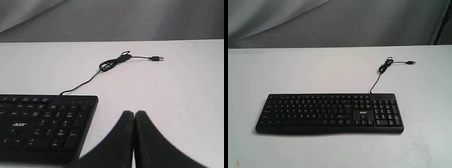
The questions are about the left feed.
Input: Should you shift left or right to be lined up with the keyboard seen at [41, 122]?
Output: Left.
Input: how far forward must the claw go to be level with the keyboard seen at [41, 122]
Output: It's 190 millimeters.
